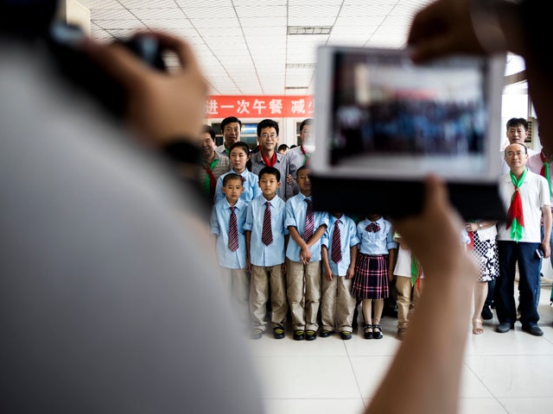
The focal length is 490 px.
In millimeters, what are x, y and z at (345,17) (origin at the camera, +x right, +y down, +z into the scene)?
(839, -2318, 5998)

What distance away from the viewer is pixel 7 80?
0.25m

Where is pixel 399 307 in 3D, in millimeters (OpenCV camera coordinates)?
(901, 737, 3598)

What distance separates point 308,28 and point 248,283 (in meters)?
4.08

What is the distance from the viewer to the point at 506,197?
3645 mm

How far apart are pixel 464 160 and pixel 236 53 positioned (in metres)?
7.67

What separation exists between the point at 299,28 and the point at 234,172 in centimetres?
332

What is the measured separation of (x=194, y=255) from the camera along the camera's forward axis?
266mm

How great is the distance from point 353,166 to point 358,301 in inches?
133

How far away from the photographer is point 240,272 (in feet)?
12.0

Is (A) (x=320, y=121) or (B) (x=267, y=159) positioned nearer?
(A) (x=320, y=121)

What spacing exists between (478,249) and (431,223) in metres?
3.45

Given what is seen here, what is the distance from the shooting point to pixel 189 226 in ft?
0.90

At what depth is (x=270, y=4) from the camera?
5347mm

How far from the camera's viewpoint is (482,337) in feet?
11.8

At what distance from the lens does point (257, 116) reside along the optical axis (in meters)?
13.0

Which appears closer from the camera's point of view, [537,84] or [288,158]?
[537,84]

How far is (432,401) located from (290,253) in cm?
316

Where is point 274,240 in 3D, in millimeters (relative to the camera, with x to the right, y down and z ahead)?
(-16, 242, 3563)

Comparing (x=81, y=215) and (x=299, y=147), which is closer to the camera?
(x=81, y=215)

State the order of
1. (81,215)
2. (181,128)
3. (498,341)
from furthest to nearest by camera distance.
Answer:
(498,341)
(181,128)
(81,215)

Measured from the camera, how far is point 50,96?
0.25 meters

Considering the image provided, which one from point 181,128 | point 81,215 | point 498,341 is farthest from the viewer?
point 498,341
